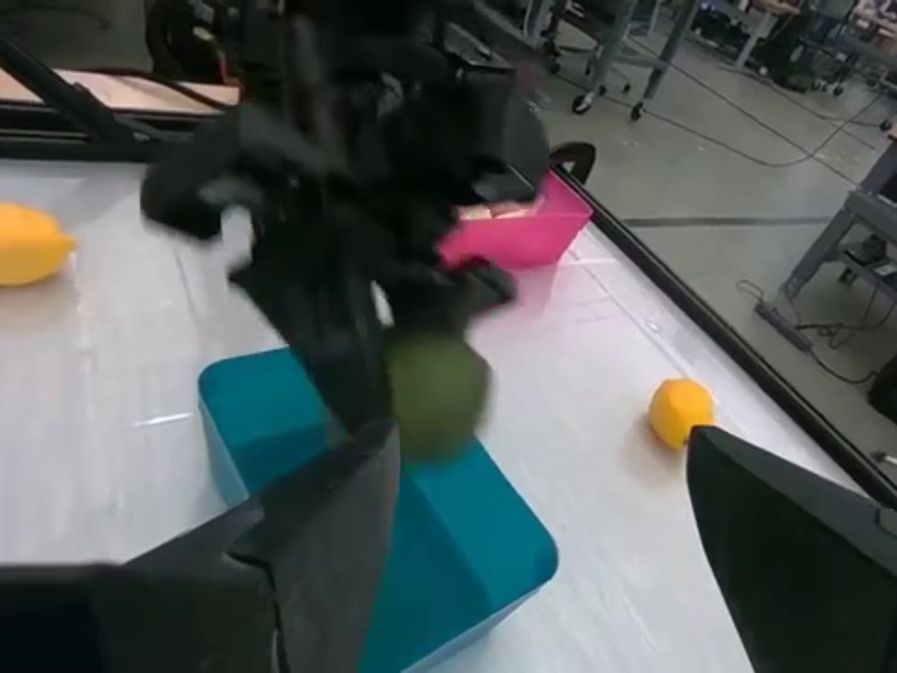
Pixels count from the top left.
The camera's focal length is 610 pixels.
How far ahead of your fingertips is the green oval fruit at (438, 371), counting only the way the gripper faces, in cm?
Depth-wise, along the approach, the green oval fruit at (438, 371) lies in front of the fingers by 13.3 centimeters.
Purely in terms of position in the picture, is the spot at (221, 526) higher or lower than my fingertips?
In the picture, the spot at (221, 526) appears lower than the fingertips.
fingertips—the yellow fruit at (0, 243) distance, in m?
Distance from the claw tips to the yellow fruit at (0, 243) is estimated at 0.424 meters.
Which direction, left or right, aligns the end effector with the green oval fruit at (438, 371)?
For alignment with the green oval fruit at (438, 371), the direction of travel is left.
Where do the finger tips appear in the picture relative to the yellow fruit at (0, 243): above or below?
In the picture, the finger tips are below the yellow fruit at (0, 243).
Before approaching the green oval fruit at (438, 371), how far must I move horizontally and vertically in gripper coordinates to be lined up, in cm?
The sideways and vertical offset from the gripper's axis to the green oval fruit at (438, 371) is 3.4 centimeters left and 4.4 centimeters down.
